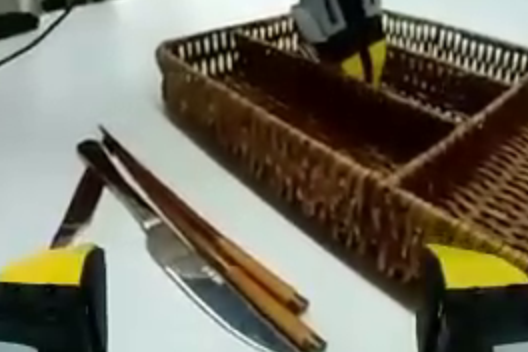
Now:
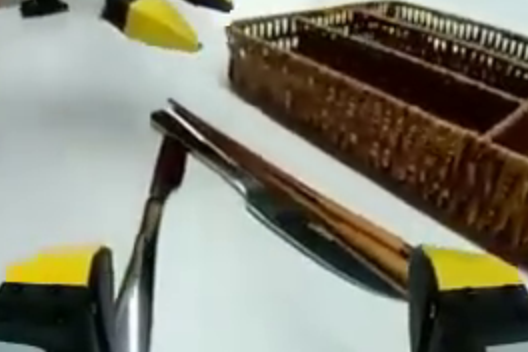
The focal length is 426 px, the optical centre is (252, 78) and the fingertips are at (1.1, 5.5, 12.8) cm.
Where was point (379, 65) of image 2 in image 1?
[311, 81]
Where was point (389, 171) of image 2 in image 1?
[299, 206]
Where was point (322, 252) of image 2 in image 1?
[210, 300]
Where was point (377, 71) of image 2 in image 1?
[310, 88]
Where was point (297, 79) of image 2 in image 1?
[214, 105]
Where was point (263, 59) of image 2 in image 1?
[186, 83]
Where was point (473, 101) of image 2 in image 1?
[406, 122]
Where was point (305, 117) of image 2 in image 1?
[224, 143]
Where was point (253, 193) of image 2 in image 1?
[154, 231]
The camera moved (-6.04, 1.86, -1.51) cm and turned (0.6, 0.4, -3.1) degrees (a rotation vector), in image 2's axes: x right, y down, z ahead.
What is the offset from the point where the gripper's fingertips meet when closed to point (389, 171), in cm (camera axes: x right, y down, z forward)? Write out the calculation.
Match in image 1: (299, 206)
Lens distortion: small
Without the rotation = (299, 206) rotated by (-0.6, -0.4, 3.1) degrees = (289, 213)
Shift in x = 289 - 389 = -100 px
Pixels from centre = 289 - 252 = 37 px
Depth = (focal length * move right - pixels from centre * move ahead) / shift = (426 * (-6.04) - 37 * (-1.51)) / (-100) = (-2573.04 - (-55.87)) / (-100) = -2517.17 / (-100) = 25.2 cm
Right of the camera: about 8.5 cm
Down from the camera: about 5.8 cm
From the fingertips = (right, down, depth) - fingertips = (8.5, 5.8, 25.2) - (1.1, 5.5, 12.8) = (7.4, 0.3, 12.4) cm
Between the fingers? no
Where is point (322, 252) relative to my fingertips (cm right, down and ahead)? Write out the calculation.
Match in image 1: (210, 300)
Lens distortion: too large to triangulate
Depth: about 19.3 cm
Right of the camera: about 3.4 cm
Down from the camera: about 8.5 cm
From the fingertips = (right, down, depth) - fingertips = (3.4, 8.5, 19.3) - (1.1, 5.5, 12.8) = (2.3, 3.0, 6.5) cm
Between the fingers? no
